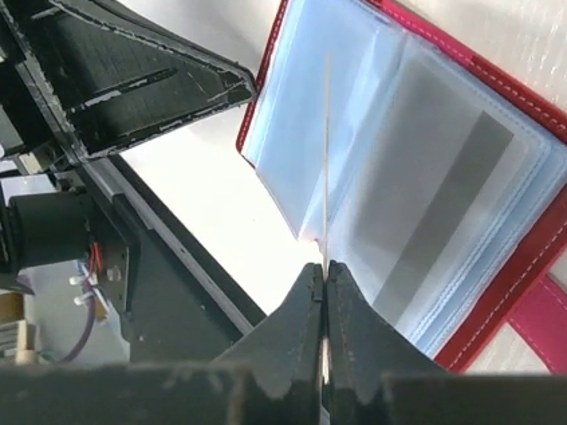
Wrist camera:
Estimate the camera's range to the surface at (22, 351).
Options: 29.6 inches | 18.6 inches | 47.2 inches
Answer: 29.6 inches
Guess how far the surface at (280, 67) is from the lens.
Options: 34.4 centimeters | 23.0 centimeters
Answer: 23.0 centimeters
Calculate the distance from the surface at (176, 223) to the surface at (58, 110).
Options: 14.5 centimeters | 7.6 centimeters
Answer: 14.5 centimeters
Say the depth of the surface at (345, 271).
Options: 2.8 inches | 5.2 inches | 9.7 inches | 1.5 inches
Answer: 5.2 inches
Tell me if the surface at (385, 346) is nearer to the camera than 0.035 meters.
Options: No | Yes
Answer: No
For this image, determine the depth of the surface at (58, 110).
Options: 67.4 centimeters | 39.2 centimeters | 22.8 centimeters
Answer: 22.8 centimeters
